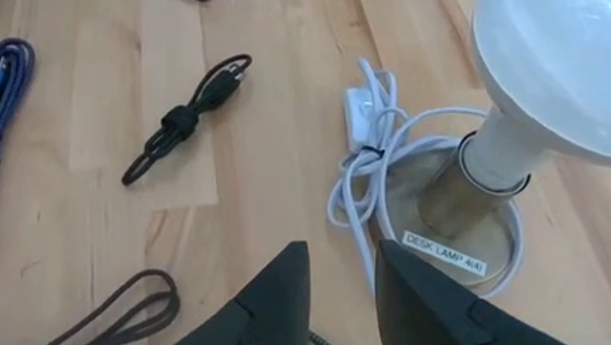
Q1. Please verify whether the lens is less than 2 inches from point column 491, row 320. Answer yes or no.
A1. No.

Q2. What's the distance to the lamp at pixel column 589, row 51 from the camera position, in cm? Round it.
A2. Roughly 15 centimeters from the viewpoint.

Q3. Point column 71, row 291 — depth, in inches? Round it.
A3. Looks like 10 inches.

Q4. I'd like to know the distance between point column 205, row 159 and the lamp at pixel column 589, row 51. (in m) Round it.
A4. About 0.23 meters apart.

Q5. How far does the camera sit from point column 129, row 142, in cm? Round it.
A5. Roughly 31 centimeters.

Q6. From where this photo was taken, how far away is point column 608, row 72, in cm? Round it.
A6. Approximately 15 centimeters.

